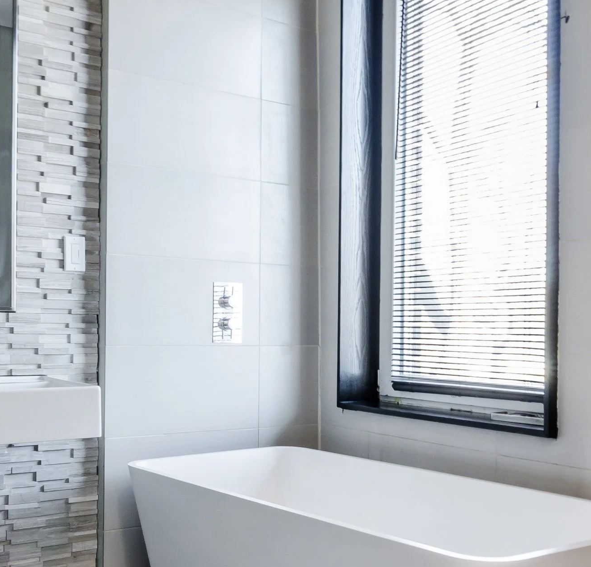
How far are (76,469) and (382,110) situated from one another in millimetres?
1803

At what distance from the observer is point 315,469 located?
9.63ft

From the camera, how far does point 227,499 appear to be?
84.9 inches

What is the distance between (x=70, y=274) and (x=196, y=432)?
74 cm

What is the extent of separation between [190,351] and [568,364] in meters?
1.29

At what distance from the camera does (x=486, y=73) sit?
2.89m

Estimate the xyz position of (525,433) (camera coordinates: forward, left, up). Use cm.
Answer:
(252, -67, -44)

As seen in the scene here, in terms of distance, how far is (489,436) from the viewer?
265 centimetres

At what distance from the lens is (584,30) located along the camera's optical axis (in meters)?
2.44

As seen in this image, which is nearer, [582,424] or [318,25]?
[582,424]

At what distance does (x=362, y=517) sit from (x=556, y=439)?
0.69 meters

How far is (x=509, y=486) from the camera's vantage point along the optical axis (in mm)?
2402

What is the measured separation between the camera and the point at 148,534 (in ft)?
8.30

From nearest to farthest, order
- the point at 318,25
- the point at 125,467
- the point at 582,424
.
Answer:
the point at 582,424
the point at 125,467
the point at 318,25

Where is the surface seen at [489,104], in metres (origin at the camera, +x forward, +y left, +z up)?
(2.87, -0.64, 0.60)

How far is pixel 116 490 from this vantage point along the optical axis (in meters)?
2.83

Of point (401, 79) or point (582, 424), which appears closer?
point (582, 424)

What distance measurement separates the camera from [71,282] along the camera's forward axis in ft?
9.19

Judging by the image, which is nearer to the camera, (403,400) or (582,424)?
(582,424)

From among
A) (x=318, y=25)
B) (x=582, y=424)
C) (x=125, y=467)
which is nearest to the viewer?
(x=582, y=424)

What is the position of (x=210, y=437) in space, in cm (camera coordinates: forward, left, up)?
(305, 32, -57)

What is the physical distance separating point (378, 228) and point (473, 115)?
596mm

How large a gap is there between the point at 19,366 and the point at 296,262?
1.20 metres
